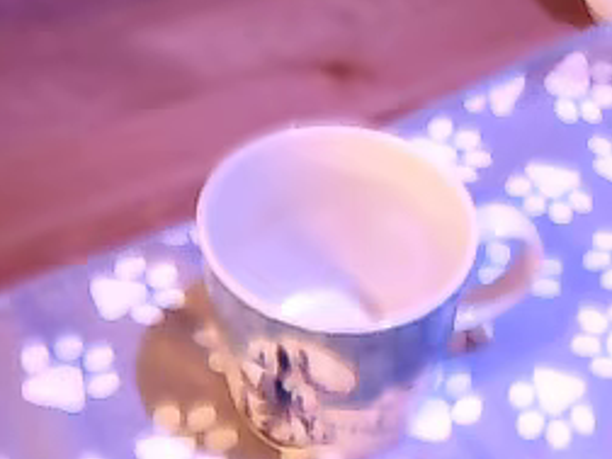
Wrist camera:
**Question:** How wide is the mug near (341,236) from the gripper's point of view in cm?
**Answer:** That'd be about 9 cm.

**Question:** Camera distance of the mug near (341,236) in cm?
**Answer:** Close to 37 cm.

